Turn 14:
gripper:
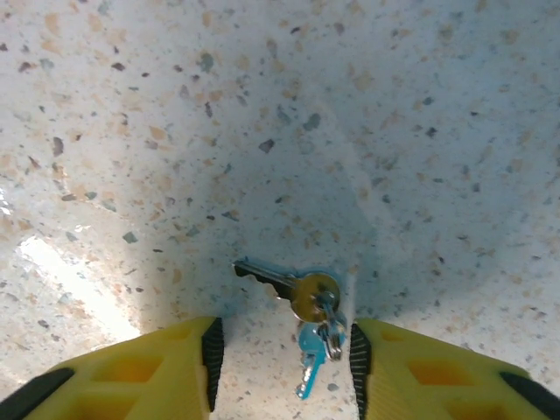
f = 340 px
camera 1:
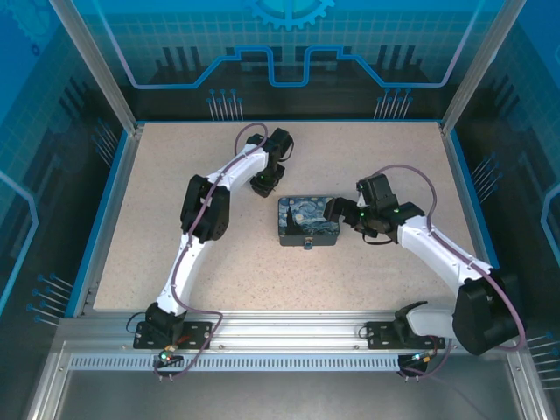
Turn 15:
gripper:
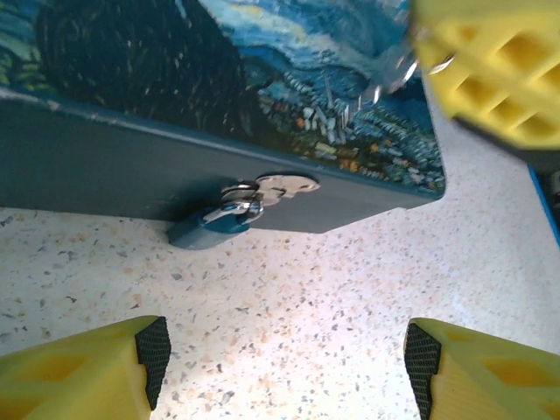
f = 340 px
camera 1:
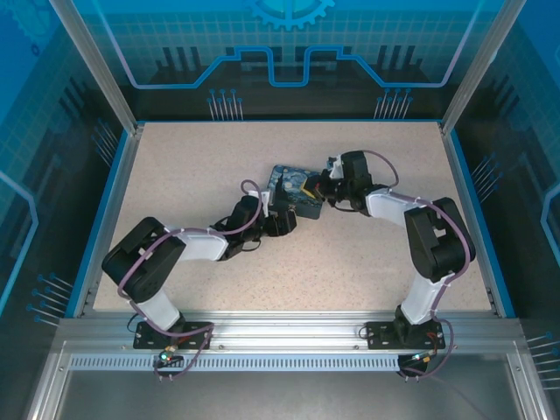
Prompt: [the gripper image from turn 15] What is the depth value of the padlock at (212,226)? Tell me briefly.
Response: Somewhere near 4.9 inches.

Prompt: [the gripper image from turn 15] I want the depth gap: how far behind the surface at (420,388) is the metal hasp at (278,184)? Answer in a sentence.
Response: The gap is 0.9 inches.

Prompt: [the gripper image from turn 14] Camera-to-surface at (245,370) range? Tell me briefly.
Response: About 3.9 inches.

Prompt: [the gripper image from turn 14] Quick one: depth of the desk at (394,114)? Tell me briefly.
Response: Around 3.2 inches.

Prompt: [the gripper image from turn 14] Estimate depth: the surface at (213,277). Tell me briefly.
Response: About 3.5 inches from the camera.

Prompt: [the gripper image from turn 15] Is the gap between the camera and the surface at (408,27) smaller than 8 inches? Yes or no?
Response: yes

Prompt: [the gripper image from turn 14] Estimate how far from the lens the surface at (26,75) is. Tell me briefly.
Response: Depth: 2.7 inches.

